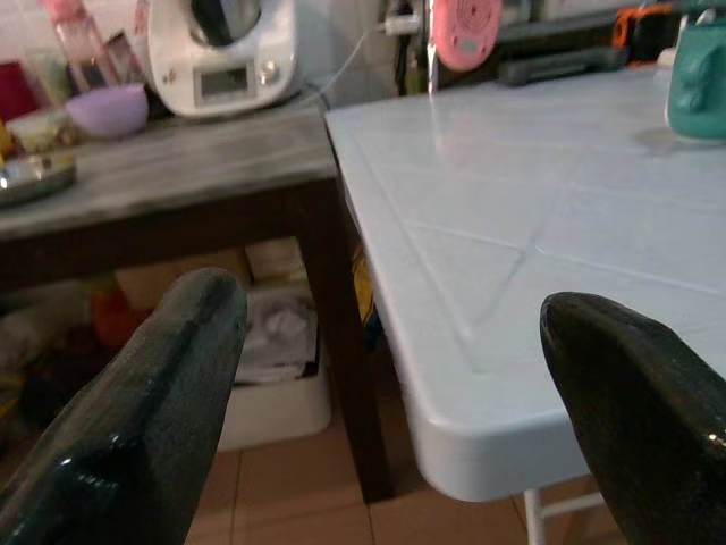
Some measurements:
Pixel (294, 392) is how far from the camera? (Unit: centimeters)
95.3 centimeters
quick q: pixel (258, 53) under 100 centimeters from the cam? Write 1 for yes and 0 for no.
1
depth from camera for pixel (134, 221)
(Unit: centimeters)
53.4 centimeters
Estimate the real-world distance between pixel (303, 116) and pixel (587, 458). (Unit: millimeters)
777 millimeters
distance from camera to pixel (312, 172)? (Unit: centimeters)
52.9 centimeters
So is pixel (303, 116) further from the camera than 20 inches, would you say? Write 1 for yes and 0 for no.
1
